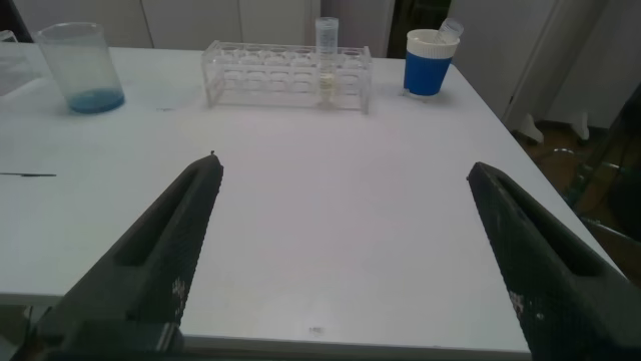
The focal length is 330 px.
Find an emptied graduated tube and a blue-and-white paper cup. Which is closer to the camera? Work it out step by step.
Emptied graduated tube: pixel (326, 23), depth ≈ 42.5 cm
Blue-and-white paper cup: pixel (428, 56), depth ≈ 47.6 cm
Compare the depths: 42.5 < 47.6
Closer: emptied graduated tube
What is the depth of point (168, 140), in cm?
41.2
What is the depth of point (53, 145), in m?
0.40
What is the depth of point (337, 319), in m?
0.24
